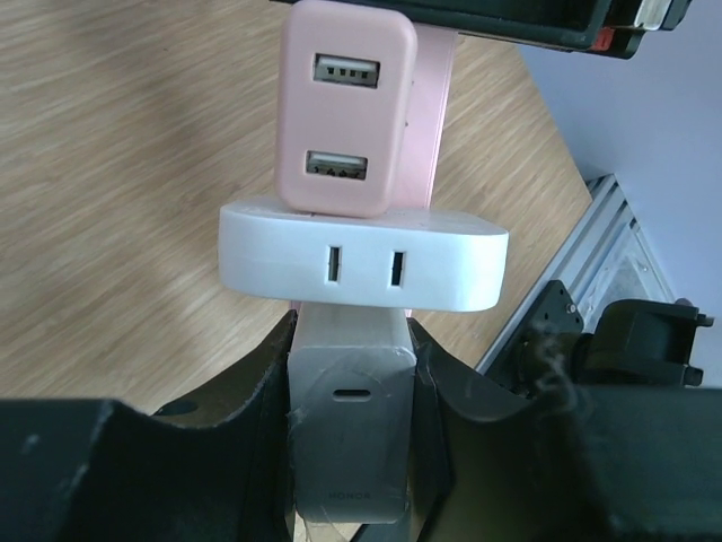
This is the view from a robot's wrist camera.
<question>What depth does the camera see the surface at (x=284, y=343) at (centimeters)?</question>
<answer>11.7 centimeters.</answer>
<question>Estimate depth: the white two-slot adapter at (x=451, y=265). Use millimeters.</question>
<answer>92 millimeters.</answer>
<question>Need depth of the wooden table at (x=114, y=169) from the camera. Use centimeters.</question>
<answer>25.9 centimeters.</answer>
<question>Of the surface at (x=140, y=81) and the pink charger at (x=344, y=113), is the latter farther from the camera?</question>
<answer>No.</answer>
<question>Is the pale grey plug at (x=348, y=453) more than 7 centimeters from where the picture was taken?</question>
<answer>Yes.</answer>
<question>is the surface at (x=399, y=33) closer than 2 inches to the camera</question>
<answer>No.</answer>
